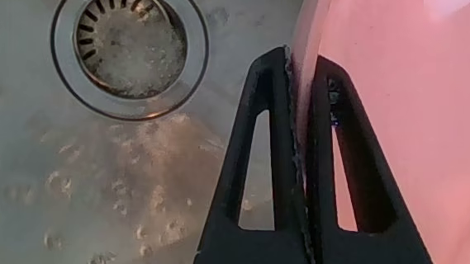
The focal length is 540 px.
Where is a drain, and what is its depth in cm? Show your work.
Location: (129, 37)
Edge pixels: (52, 43), (206, 43)
Size in pixels = 206 - 52 = 154 px
Real size ~ 11.8 cm
Distance from the camera = focal length * real size / size in pixels = 540 * 11.8 / 154 = 41.4 cm
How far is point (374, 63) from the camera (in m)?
0.174
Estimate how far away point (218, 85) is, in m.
0.436
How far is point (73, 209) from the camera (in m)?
0.377
